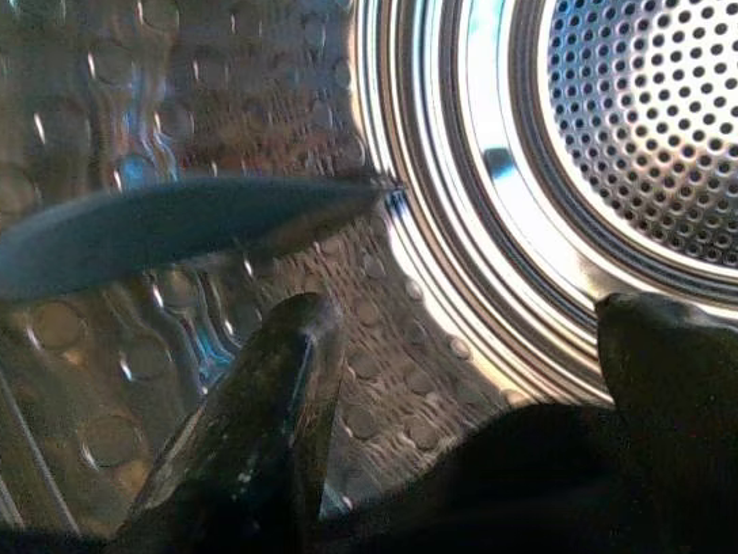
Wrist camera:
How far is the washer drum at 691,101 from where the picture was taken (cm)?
39 centimetres

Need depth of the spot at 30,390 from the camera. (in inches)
9 inches

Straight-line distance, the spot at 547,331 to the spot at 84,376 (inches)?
13 inches

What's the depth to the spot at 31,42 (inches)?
9 inches

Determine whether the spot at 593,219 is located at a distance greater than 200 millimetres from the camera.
yes

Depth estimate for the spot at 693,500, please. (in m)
0.07 metres

